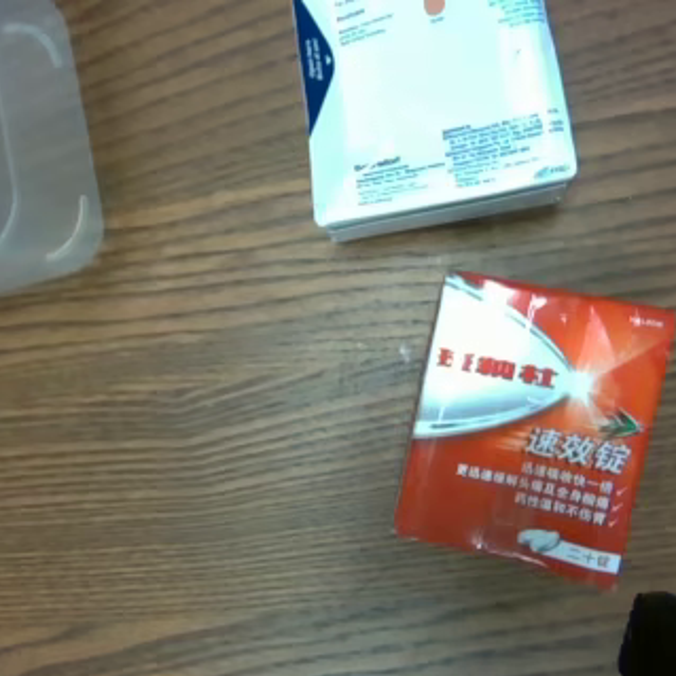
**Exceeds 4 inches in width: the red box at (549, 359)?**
no

